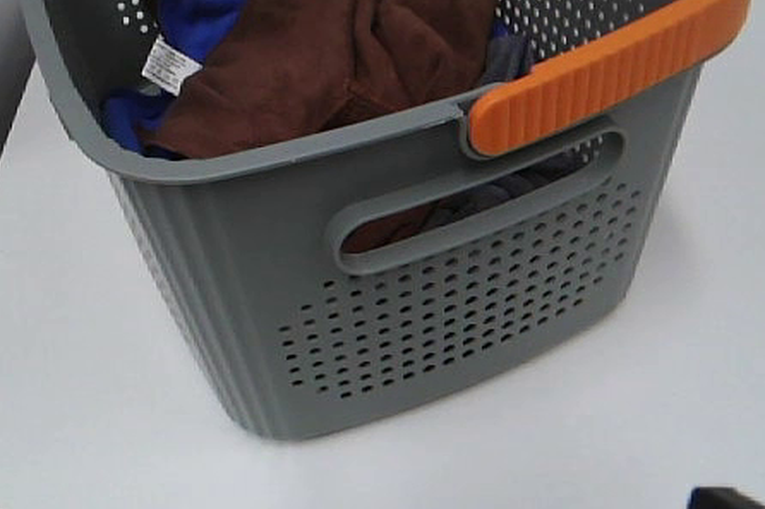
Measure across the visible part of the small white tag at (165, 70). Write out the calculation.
True size ~ 2.9 cm
Edges: (154, 86), (179, 52)
Apparent size = sqrt((179 - 154)**2 + (86 - 52)**2) = 42 px
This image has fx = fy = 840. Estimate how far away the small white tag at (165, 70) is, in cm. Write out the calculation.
Distance from the camera = focal length * true size / apparent size = 840 * 2.9 / 42 = 58.0 cm
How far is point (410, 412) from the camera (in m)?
0.432
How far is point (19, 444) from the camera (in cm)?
44.4
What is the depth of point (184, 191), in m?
0.274
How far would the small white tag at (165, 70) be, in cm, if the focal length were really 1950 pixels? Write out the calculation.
Distance from the camera = focal length * true size / apparent size = 1950 * 2.9 / 42 = 134.6 cm
